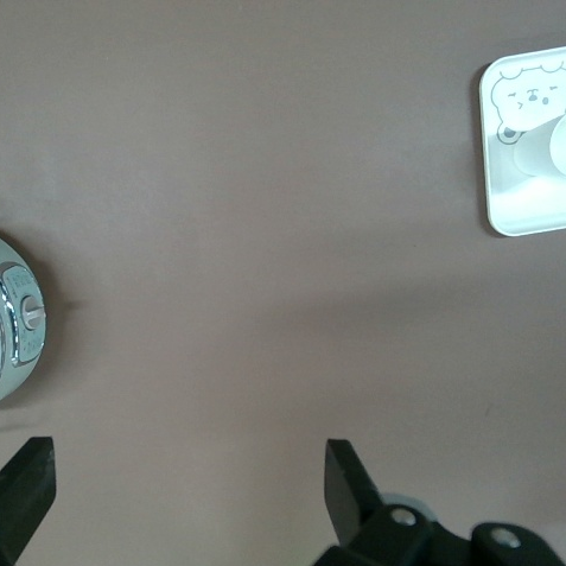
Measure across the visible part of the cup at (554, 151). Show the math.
Physical size ~ 6.2 cm
Edge pixels: (554, 119), (554, 176)
Size in pixels = 176 - 119 = 57 px
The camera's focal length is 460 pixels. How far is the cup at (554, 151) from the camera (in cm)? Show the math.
Distance = focal length * physical size / size in pixels = 460 * 6.2 / 57 = 50.0 cm
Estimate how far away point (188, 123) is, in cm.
58.4
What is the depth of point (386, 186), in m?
0.59
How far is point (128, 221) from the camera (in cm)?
60.4
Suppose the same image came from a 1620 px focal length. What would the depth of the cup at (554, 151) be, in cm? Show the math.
Distance = focal length * physical size / size in pixels = 1620 * 6.2 / 57 = 176.2 cm
